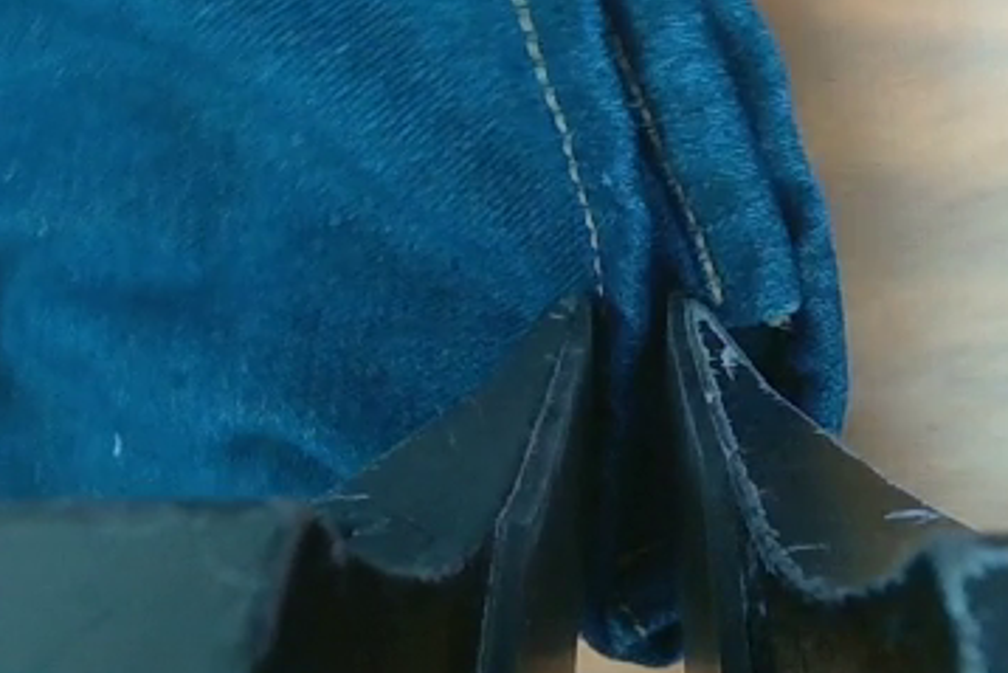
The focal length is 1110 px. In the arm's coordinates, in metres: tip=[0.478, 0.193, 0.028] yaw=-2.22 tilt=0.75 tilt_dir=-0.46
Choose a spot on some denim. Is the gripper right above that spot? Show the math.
Denim: pixel (232, 12)
Where the gripper would land: (623, 319)
Gap right in the picture ≈ -0.049 m
Gap up in the picture ≈ 0.041 m
Picture right, in the arm's axes = (cos(yaw), sin(yaw)) = (cos(-2.22), sin(-2.22)) = (-0.605, -0.797)
Picture up, in the arm's axes = (-sin(yaw), cos(yaw)) = (0.797, -0.605)
Move = gap right × picture right + gap up × picture up = -0.049 × (-0.605, -0.797) + 0.041 × (0.797, -0.605) = (0.062, 0.014) m
Goal = tip + move = (0.478, 0.193) + (0.062, 0.014) = (0.540, 0.207) m
Length of the move = √(0.062² + 0.014²) = 0.064 m
Lined up (within 0.02 m)? 0.064 ≥ 0.02, so no
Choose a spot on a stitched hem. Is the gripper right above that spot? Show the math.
Stitched hem: pixel (533, 43)
Where the gripper would land: (623, 319)
Gap right in the picture ≈ -0.009 m
Gap up in the picture ≈ 0.037 m
Picture right, in the arm's axes = (cos(yaw), sin(yaw)) = (cos(-2.22), sin(-2.22)) = (-0.605, -0.797)
Picture up, in the arm's axes = (-sin(yaw), cos(yaw)) = (0.797, -0.605)
Move = gap right × picture right + gap up × picture up = -0.009 × (-0.605, -0.797) + 0.037 × (0.797, -0.605) = (0.035, -0.015) m
Goal = tip + move = (0.478, 0.193) + (0.035, -0.015) = (0.513, 0.178) m
Length of the move = √(0.035² + (-0.015)²) = 0.038 m
Lined up (within 0.02 m)? 0.038 ≥ 0.02, so no
